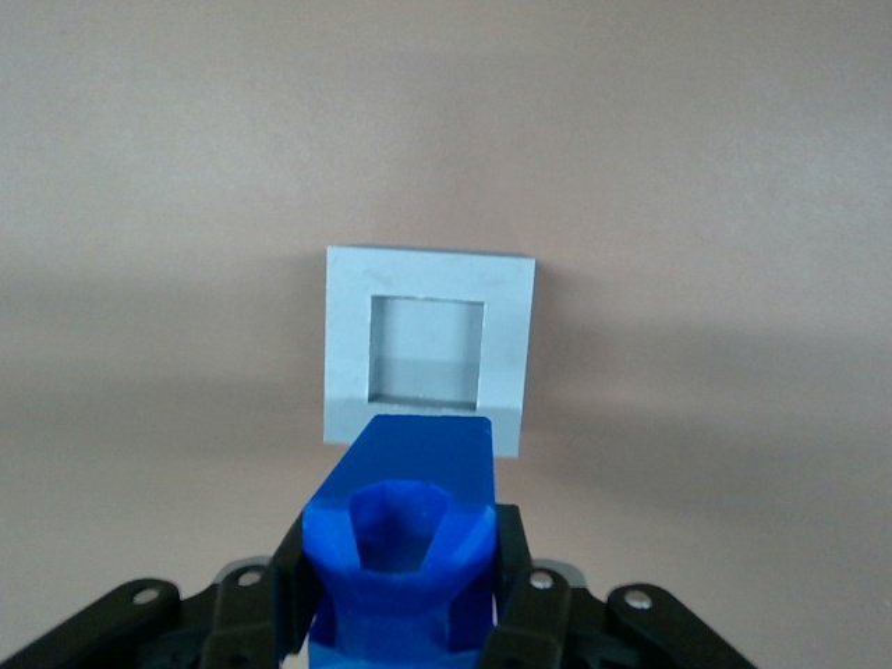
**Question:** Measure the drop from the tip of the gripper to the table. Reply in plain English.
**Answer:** I'd estimate 0.169 m.

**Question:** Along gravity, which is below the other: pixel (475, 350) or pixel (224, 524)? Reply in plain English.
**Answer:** It's pixel (224, 524).

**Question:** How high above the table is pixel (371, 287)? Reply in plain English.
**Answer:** It's 0.081 m up.

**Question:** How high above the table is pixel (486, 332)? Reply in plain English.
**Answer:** Its height is 0.080 m.

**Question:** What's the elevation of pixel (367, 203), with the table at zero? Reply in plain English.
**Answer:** Its height is 0.000 m.

